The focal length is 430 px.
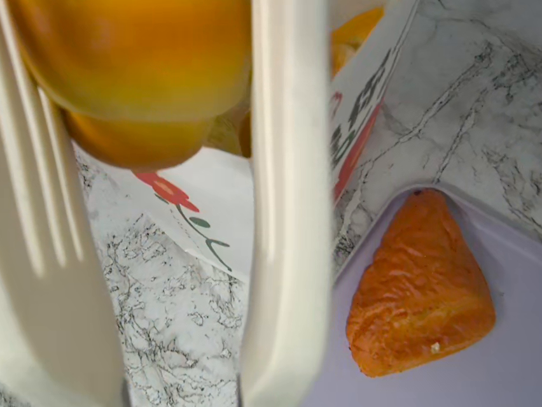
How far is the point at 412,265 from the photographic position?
0.339 metres

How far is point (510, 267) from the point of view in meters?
0.378

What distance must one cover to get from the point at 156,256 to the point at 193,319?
0.228ft

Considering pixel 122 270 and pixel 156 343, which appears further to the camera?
pixel 122 270

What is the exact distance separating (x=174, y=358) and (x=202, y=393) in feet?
0.126

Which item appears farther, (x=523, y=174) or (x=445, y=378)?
(x=523, y=174)

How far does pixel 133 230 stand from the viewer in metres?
0.416

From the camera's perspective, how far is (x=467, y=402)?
346 millimetres

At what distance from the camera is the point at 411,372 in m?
0.355

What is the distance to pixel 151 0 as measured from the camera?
6.5 cm

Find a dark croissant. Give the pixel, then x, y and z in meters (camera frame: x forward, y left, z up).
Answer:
(421, 293), at (0.333, -0.105, -0.062)

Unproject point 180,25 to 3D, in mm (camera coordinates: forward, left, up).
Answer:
(68, 15, 27)

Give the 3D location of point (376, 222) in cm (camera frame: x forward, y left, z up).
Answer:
(39.2, -8.6, -1.6)

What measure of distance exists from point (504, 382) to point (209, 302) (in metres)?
0.235

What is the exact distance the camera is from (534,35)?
0.452m

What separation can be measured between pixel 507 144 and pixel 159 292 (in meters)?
0.332

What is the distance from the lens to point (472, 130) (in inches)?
16.71

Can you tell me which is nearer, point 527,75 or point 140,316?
point 140,316
